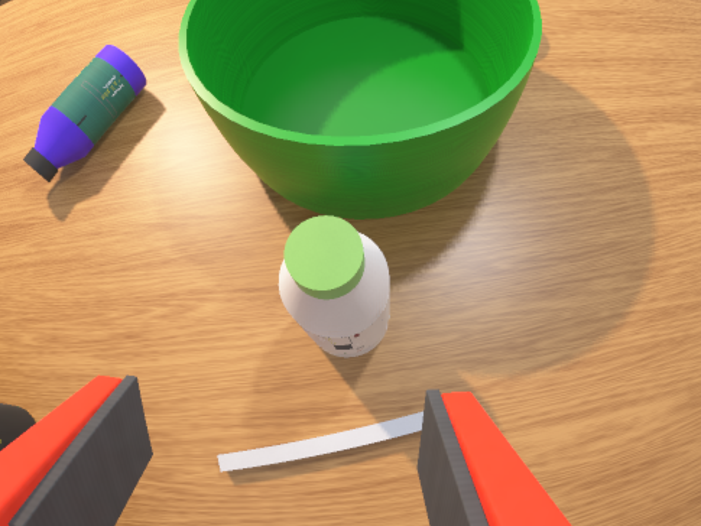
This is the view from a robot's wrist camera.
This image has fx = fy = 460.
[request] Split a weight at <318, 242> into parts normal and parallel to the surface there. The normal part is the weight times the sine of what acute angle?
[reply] About 90 degrees
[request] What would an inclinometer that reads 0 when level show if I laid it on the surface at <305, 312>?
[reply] About 62 degrees
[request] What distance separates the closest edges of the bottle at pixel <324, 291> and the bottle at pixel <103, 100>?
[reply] About 21.5 cm
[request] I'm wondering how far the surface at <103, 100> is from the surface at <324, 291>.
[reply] About 26.5 cm
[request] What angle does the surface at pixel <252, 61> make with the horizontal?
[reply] About 78 degrees
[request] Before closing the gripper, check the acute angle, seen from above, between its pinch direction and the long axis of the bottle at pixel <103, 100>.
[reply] About 59 degrees
